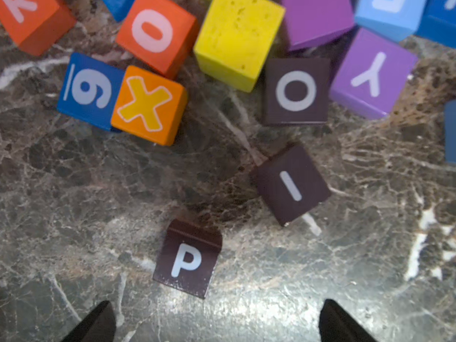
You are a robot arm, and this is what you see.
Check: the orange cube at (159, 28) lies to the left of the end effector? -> Yes
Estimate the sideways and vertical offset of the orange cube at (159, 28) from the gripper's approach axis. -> Left: 27 millimeters, then up: 92 millimeters
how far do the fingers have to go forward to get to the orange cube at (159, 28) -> 73 millimeters
